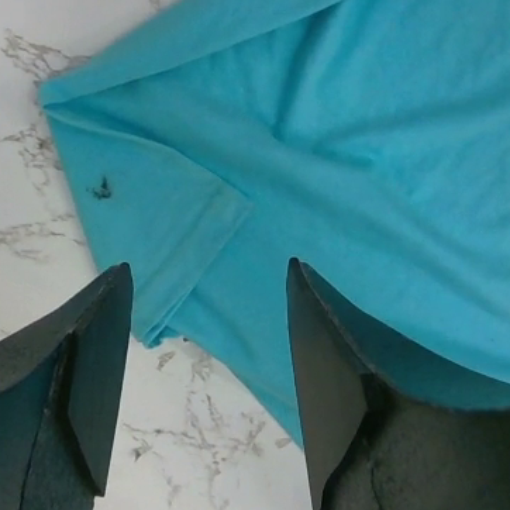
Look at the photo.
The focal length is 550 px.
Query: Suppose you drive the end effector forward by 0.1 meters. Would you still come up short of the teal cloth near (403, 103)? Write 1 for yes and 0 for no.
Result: 1
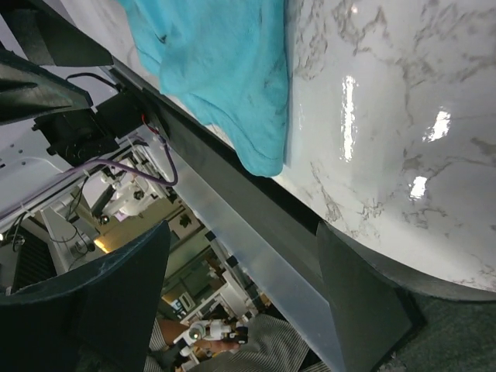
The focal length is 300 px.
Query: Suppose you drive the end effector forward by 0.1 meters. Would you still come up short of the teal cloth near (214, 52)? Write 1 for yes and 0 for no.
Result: 0
